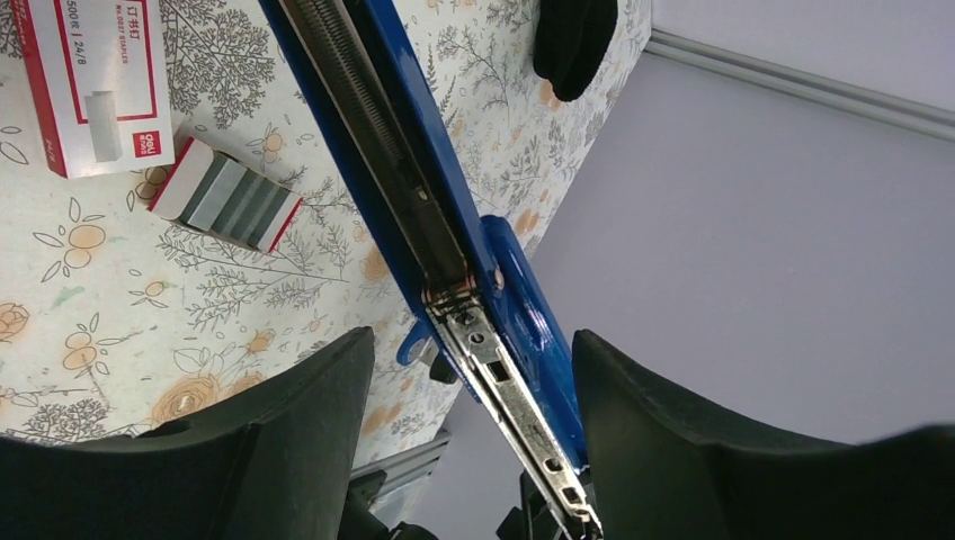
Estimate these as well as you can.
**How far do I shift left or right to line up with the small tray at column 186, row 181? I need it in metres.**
Estimate: 0.128 meters to the left.

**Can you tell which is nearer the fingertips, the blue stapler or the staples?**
That's the blue stapler.

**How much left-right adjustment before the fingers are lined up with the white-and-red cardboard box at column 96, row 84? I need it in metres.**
My estimate is 0.131 meters to the left.

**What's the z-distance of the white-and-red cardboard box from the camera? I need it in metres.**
0.166 meters.

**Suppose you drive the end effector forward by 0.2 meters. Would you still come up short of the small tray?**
nope

